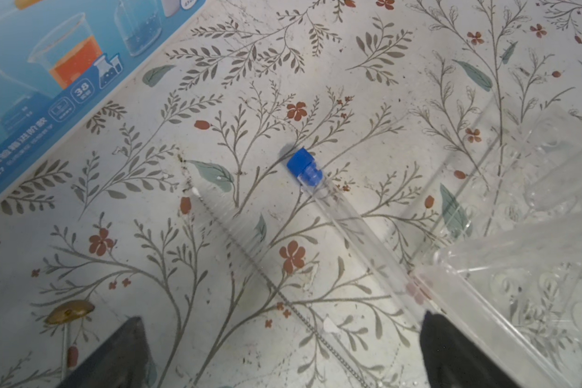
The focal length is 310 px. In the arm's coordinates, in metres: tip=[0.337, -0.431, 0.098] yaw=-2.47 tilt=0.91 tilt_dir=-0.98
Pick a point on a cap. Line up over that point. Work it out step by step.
Cap: at (301, 165)
Going straight down, the gripper lands at: (267, 325)
Error right in the picture ≈ 0.018 m
Error up in the picture ≈ 0.081 m
Picture right, in the arm's axes = (cos(yaw), sin(yaw)) = (cos(-2.47), sin(-2.47)) = (-0.783, -0.622)
Picture up, in the arm's axes = (-sin(yaw), cos(yaw)) = (0.622, -0.783)
Move = error right × picture right + error up × picture up = 0.018 × (-0.783, -0.622) + 0.081 × (0.622, -0.783) = (0.036, -0.075) m
Target = tip + move = (0.337, -0.431) + (0.036, -0.075) = (0.373, -0.506) m
Length of the move = √(0.036² + (-0.075)²) = 0.083 m
Lined up before moving (within 0.02 m)? 0.083 ≥ 0.02, so no
